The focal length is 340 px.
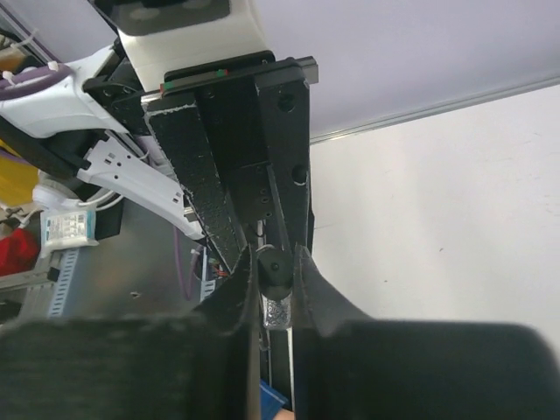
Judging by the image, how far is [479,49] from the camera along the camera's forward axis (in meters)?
0.66

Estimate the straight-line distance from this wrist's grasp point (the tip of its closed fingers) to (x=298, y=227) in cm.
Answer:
2.1

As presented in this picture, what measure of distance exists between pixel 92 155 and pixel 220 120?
37.0 centimetres

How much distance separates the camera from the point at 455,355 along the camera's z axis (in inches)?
1.25

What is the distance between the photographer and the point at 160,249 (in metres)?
0.74

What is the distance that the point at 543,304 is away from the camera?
48.0cm

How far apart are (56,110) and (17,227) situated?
229.1cm

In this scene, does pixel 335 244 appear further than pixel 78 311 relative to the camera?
No

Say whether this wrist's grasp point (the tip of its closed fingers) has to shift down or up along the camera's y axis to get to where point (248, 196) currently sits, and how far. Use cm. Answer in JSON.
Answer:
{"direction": "up", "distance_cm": 2.7}

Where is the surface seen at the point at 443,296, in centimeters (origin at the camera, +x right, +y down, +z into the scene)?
(25.1, 12.7, 52.6)

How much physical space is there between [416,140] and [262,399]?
54.8 centimetres

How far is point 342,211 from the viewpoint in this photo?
25.80 inches

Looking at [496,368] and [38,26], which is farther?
[38,26]

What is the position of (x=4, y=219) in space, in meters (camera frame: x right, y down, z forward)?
(-1.768, 0.030, 2.163)

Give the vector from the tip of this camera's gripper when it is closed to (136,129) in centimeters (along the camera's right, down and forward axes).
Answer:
(-11.7, -8.7, 12.8)

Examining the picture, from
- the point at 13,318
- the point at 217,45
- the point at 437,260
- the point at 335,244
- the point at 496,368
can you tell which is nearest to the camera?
the point at 496,368

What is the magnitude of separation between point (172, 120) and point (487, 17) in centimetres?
70.2

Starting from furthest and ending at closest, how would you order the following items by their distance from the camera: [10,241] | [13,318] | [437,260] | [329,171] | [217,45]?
[10,241], [13,318], [329,171], [437,260], [217,45]

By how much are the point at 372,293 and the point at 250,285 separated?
0.50 m

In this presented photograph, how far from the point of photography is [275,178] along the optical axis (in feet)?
0.51

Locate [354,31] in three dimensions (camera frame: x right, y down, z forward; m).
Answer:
(0.135, -0.334, 0.619)

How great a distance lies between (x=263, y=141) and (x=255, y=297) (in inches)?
3.62

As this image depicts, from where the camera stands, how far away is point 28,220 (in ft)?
6.85

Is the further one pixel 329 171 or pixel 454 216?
pixel 329 171

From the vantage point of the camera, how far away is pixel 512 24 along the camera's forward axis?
0.62 meters

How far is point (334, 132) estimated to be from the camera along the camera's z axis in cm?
79.7

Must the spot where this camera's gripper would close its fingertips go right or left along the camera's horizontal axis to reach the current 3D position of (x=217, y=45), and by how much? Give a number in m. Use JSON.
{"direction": "left", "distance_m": 0.026}
